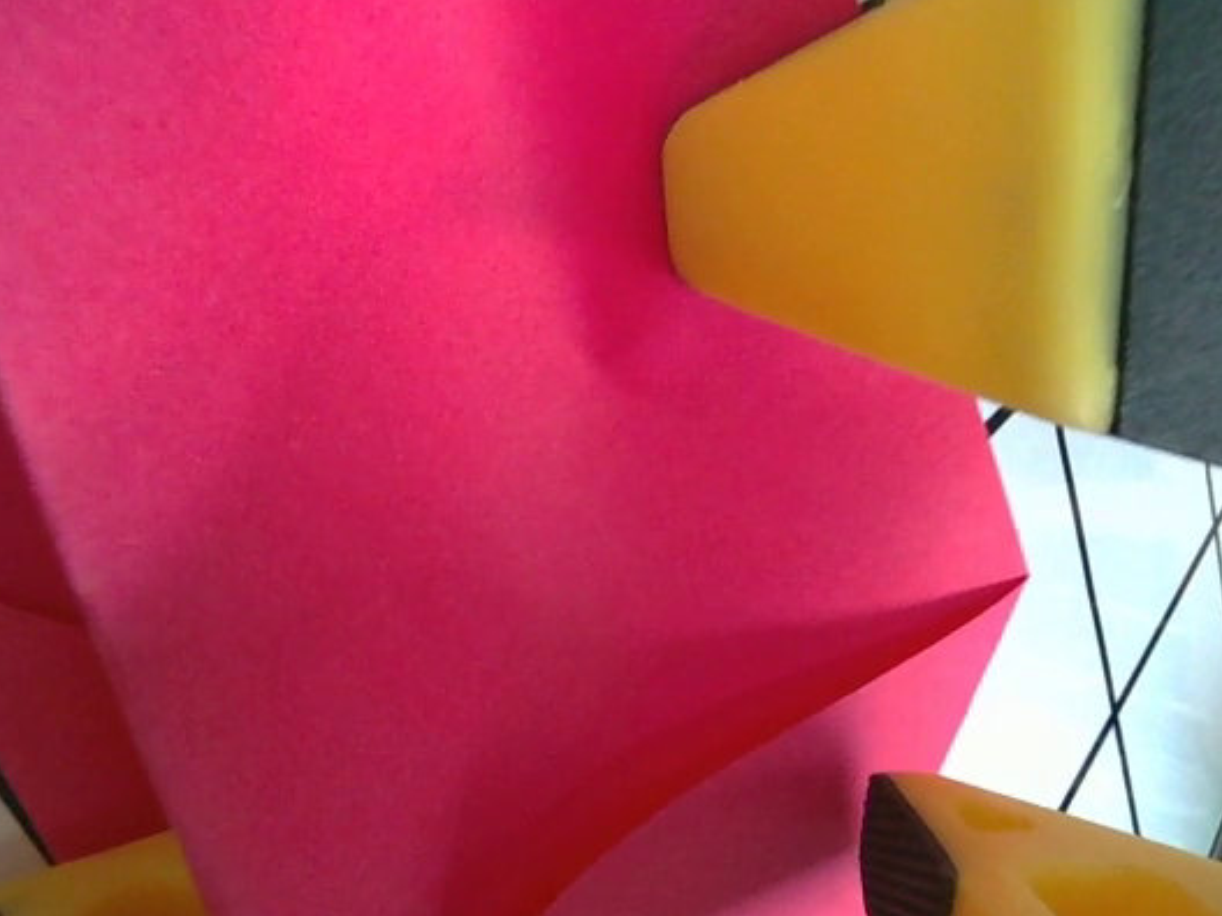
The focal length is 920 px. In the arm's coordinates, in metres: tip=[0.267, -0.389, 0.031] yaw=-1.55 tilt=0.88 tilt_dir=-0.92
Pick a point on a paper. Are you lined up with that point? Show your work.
Paper: pixel (571, 529)
Where the gripper would land if lowered vertically: (640, 812)
Offset right in the picture ≈ -0.014 m
Offset up in the picture ≈ 0.029 m
Picture right, in the arm's axes = (cos(yaw), sin(yaw)) = (cos(-1.55), sin(-1.55)) = (0.021, -1.000)
Picture up, in the arm's axes = (-sin(yaw), cos(yaw)) = (1.000, 0.021)
Move = offset right × picture right + offset up × picture up = -0.014 × (0.021, -1.000) + 0.029 × (1.000, 0.021) = (0.029, 0.015) m
Target = tip + move = (0.267, -0.389) + (0.029, 0.015) = (0.296, -0.374) m
Distance to move = √(0.029² + 0.015²) = 0.033 m
Lined up (within 0.02 m)? 0.033 ≥ 0.02, so no
